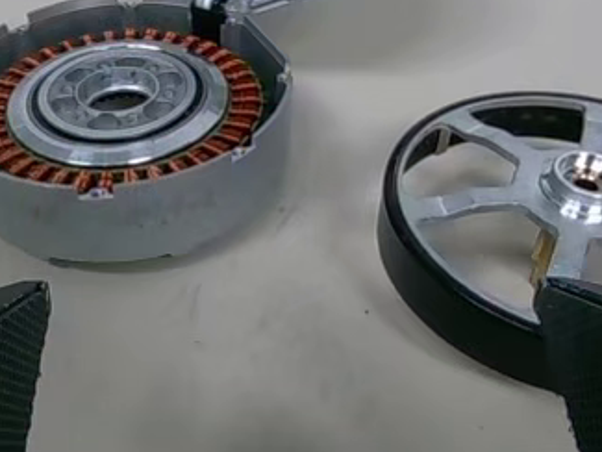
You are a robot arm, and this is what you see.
For this image, determine the depth of point (154, 360).
A) 255 millimetres
B) 162 millimetres
B)
How distant is point (154, 360) from point (169, 147)?
A) 53 millimetres
B) 87 millimetres
A)
Tell me the distance between point (156, 278) and point (182, 171).
30 millimetres
Estimate the distance that separates point (476, 193) and point (267, 106).
A) 127 millimetres
B) 17 millimetres
C) 34 millimetres
D) 65 millimetres
D)
